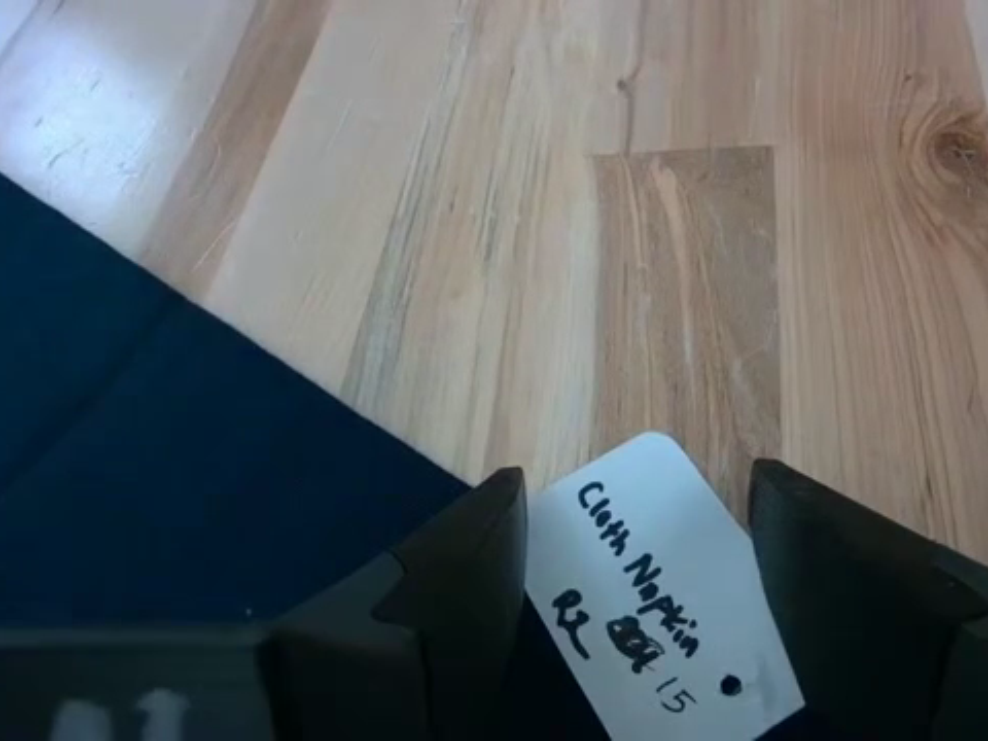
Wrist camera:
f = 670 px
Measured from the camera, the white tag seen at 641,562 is 11 cm away.
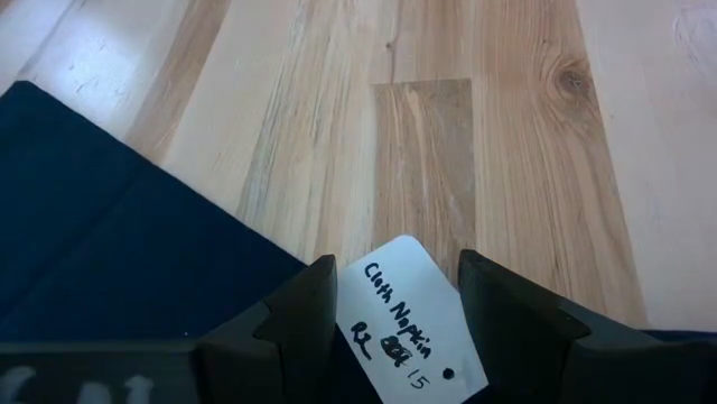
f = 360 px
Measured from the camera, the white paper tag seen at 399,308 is 11 cm away.
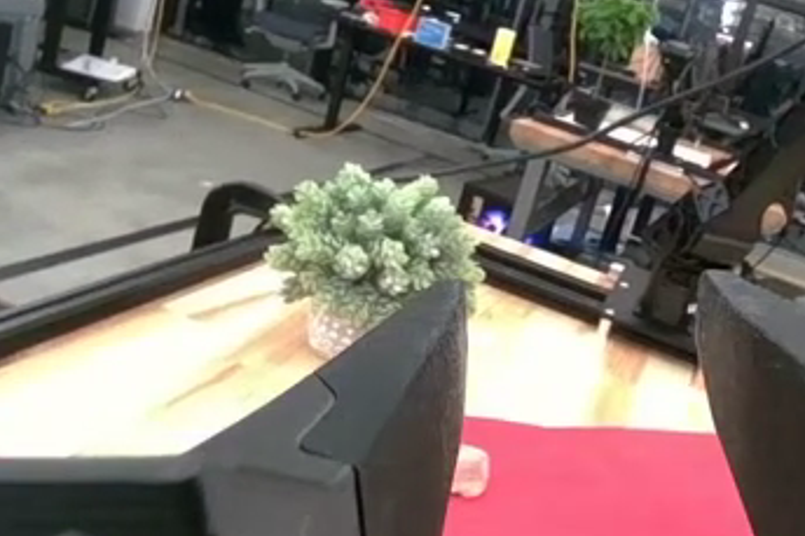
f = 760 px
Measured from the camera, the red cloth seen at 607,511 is 47 cm away.
